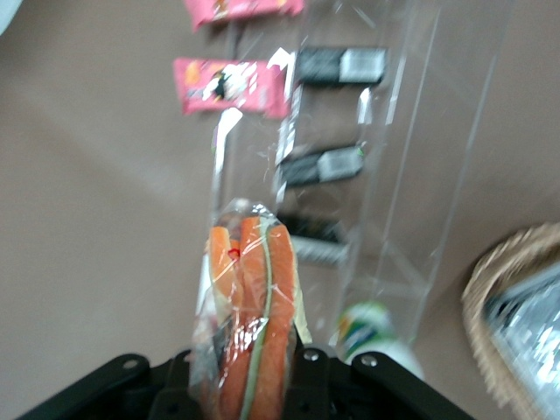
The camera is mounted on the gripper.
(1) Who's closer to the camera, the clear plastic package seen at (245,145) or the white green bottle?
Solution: Closer: the white green bottle
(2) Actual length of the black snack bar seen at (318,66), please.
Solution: Roughly 7.3 cm at its longest.
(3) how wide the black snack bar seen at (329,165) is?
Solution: That'd be about 2.6 cm.
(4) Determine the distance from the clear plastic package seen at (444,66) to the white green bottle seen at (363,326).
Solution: Around 32.1 cm, point to point.
